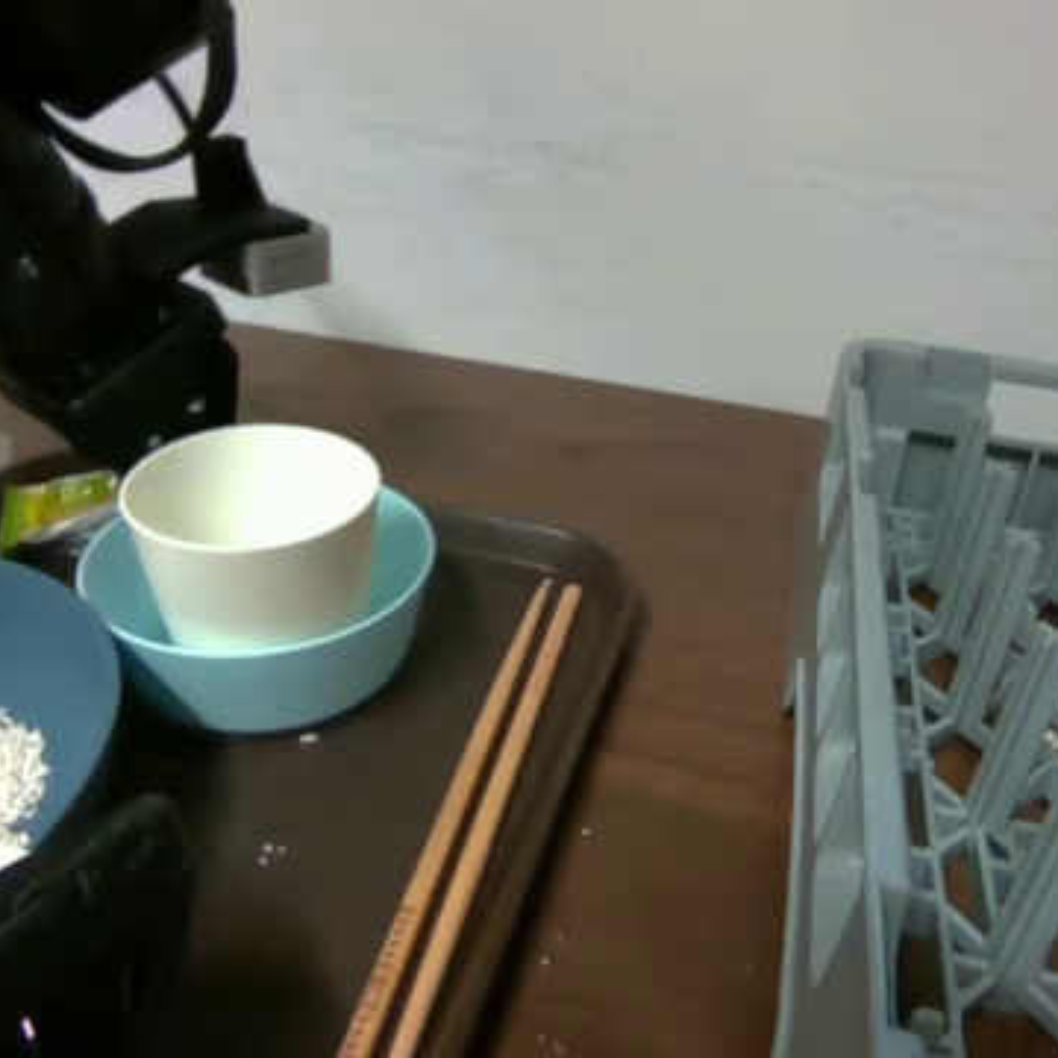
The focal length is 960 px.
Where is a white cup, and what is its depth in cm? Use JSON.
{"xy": [251, 501], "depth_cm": 33.2}
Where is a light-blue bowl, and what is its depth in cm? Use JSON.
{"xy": [277, 689], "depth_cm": 31.1}
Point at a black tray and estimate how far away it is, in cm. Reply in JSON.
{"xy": [336, 797], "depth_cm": 30.5}
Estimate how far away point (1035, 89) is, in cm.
50.8
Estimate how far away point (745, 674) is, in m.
0.384
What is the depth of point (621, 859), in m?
0.298
